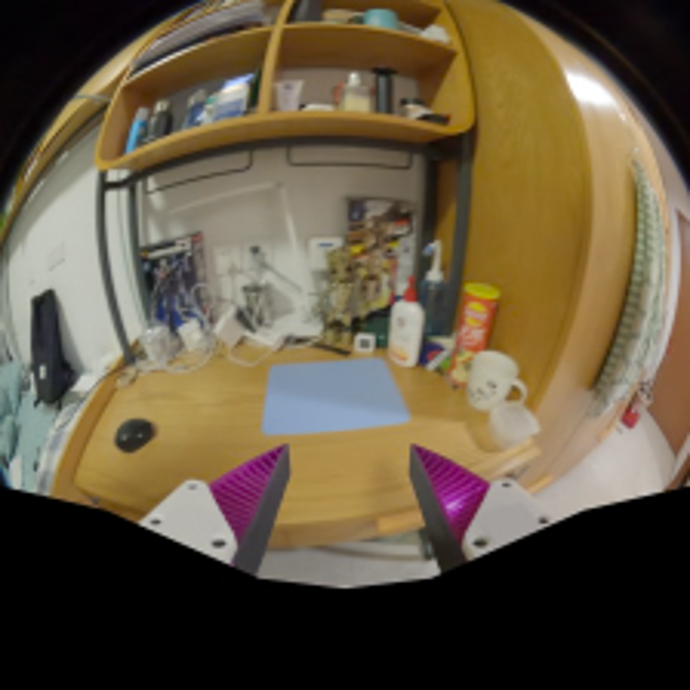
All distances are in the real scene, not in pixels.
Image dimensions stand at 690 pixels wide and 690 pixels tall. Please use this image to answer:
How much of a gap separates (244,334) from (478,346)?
57.8 cm

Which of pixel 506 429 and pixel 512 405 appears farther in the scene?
pixel 512 405

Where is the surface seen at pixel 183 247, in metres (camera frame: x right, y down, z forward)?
(-0.436, -0.258, 0.594)

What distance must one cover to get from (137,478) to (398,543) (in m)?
0.984

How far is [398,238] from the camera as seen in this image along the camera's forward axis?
0.688 m

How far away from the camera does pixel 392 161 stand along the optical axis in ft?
2.066

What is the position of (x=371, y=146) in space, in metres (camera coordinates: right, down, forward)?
(0.060, -0.465, 0.505)

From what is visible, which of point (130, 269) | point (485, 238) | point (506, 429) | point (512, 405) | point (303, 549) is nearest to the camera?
point (506, 429)

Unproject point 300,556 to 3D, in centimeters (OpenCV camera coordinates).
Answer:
(-18.0, 84.4, 80.8)

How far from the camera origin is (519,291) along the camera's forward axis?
0.429 metres

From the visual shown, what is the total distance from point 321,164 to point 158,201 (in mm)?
508

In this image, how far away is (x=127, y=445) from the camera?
345 mm

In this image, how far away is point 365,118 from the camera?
356 millimetres

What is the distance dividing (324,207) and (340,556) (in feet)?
4.024

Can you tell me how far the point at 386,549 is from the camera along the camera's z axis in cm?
83.5

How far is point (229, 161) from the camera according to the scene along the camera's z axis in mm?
561

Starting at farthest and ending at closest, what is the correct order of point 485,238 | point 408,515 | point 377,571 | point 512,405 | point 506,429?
point 377,571 → point 485,238 → point 512,405 → point 506,429 → point 408,515

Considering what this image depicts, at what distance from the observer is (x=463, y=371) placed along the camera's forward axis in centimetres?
52.8

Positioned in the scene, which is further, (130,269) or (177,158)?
(130,269)

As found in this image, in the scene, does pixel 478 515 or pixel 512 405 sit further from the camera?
pixel 512 405

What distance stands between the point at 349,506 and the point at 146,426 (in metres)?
0.398

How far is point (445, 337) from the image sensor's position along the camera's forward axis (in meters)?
0.693

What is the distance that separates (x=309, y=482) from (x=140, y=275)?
75.6 centimetres
